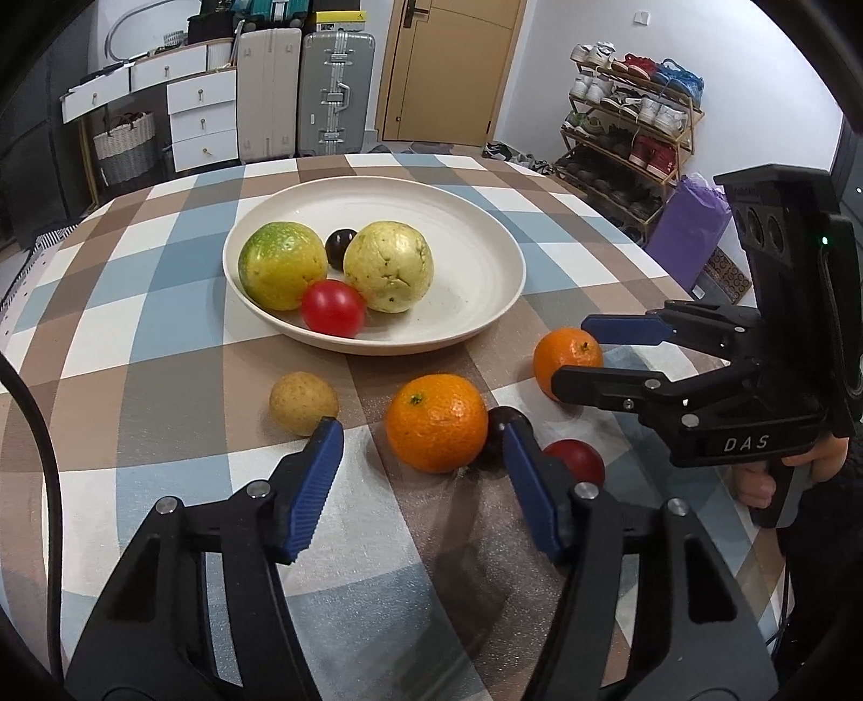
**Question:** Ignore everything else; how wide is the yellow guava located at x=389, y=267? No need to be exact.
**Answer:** 51 mm

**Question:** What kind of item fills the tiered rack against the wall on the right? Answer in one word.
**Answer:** Shoes

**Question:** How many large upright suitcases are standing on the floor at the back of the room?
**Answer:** There are two large upright suitcases standing at the back.

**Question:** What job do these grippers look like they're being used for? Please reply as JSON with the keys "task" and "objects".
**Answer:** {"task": "picking up and sorting produce at a table", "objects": "small round fruits and vegetables"}

